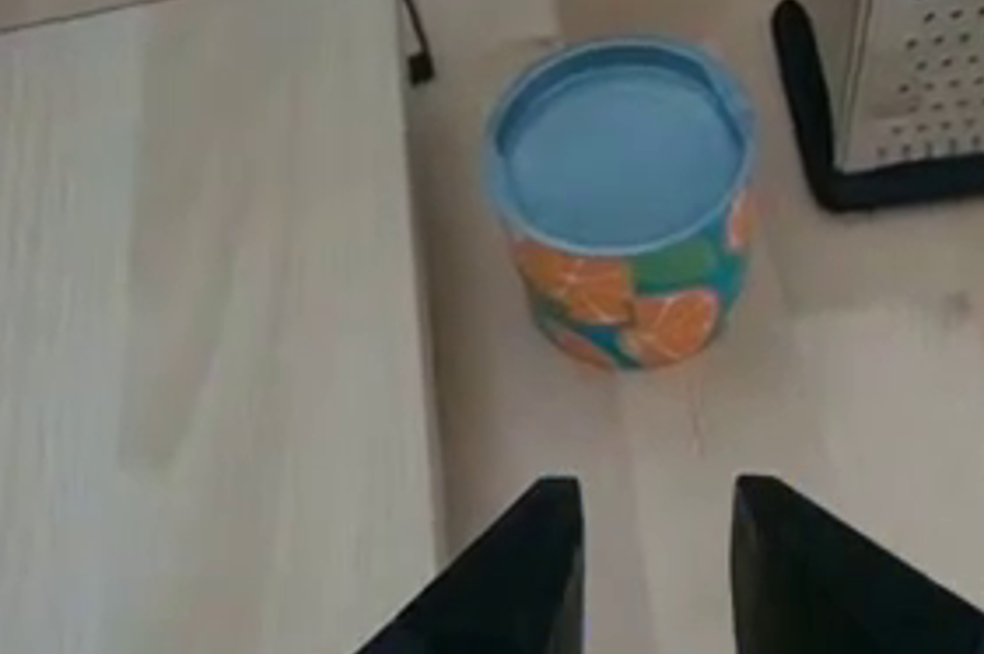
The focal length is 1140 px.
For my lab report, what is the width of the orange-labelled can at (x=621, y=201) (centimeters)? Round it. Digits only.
6
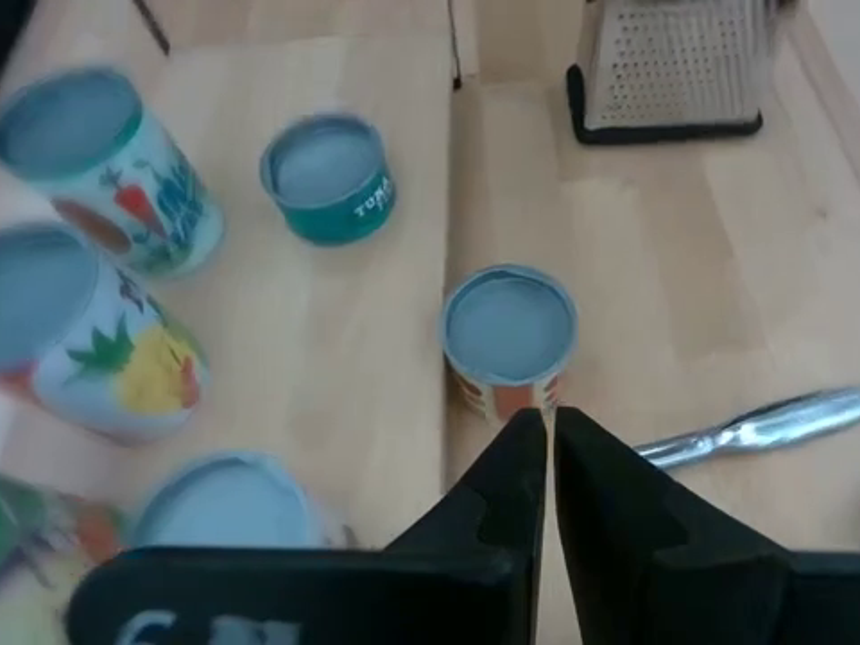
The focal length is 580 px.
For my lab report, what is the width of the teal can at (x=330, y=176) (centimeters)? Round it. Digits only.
6
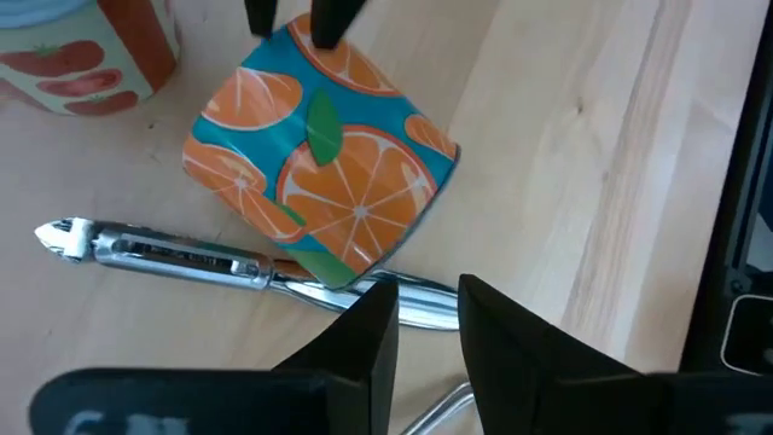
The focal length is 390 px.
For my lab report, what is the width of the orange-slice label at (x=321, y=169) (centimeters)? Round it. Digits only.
6
